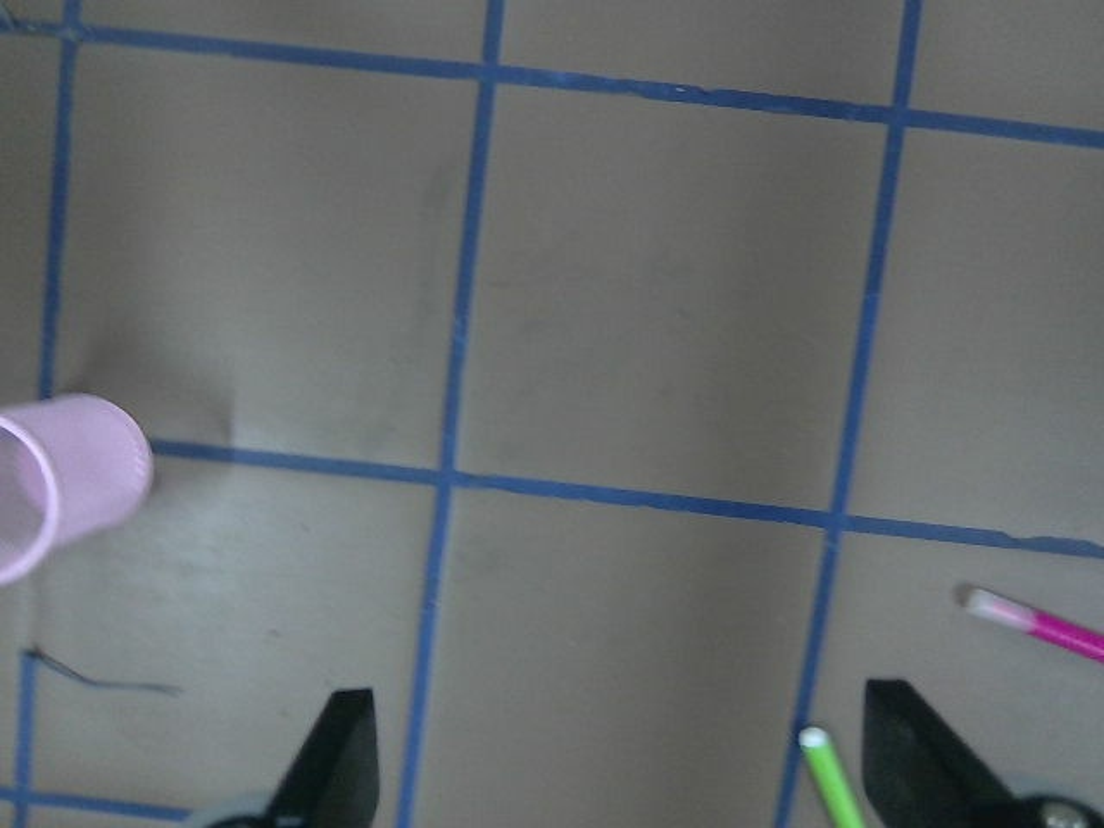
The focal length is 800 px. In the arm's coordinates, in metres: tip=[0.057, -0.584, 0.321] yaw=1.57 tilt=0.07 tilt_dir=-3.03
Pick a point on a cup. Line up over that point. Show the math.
Cup: at (75, 452)
Where the gripper would land: (582, 488)
Offset right in the image ~ -0.265 m
Offset up in the image ~ 0.033 m
Image right, in the arm's axes = (cos(yaw), sin(yaw)) = (cos(1.57), sin(1.57)) = (0.001, 1.000)
Image up, in the arm's axes = (-sin(yaw), cos(yaw)) = (-1.000, 0.001)
Move = offset right * image right + offset up * image up = -0.265 * (0.001, 1.000) + 0.033 * (-1.000, 0.001) = (-0.033, -0.265) m
New position = tip + move = (0.057, -0.584) + (-0.033, -0.265) = (0.024, -0.849) m
Distance to move = sqrt((-0.033)**2 + (-0.265)**2) = 0.267 m
Lined up before the move (within 0.02 m)? 0.267 >= 0.02, so no
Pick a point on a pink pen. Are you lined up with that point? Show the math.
Pink pen: at (1041, 625)
Where the gripper would land: (582, 488)
Offset right in the image ~ 0.275 m
Offset up in the image ~ -0.089 m
Image right, in the arm's axes = (cos(yaw), sin(yaw)) = (cos(1.57), sin(1.57)) = (0.001, 1.000)
Image up, in the arm's axes = (-sin(yaw), cos(yaw)) = (-1.000, 0.001)
Move = offset right * image right + offset up * image up = 0.275 * (0.001, 1.000) + (-0.089) * (-1.000, 0.001) = (0.089, 0.275) m
New position = tip + move = (0.057, -0.584) + (0.089, 0.275) = (0.146, -0.309) m
Distance to move = sqrt(0.089**2 + 0.275**2) = 0.289 m
Lined up (within 0.02 m)? 0.289 >= 0.02, so no
